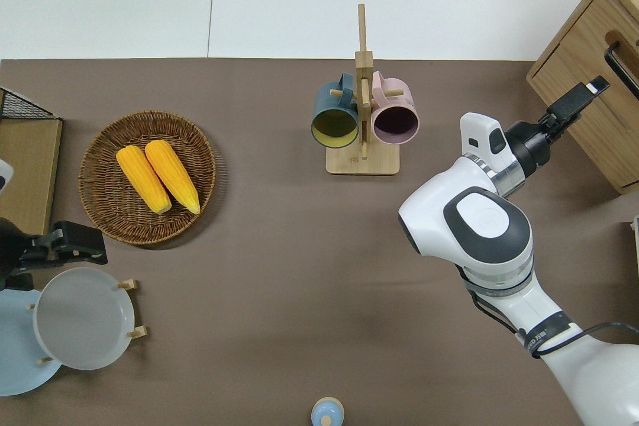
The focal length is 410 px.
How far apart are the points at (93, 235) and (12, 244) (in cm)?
8.3
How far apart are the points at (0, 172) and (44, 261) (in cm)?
12.6
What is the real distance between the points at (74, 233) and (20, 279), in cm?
13.2
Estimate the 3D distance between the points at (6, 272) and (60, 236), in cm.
5.3
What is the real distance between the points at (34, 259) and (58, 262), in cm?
2.1
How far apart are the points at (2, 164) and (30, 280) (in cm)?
22.6
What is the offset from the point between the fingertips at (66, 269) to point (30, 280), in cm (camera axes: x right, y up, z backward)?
-4.1, -1.2, 0.6
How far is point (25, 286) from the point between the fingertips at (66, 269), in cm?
4.4
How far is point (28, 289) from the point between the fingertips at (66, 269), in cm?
4.4
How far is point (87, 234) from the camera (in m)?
0.462
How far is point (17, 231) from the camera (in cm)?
40.8
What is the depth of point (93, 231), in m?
0.473
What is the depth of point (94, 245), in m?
0.465
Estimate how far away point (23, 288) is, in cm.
49.7
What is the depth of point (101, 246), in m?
0.478
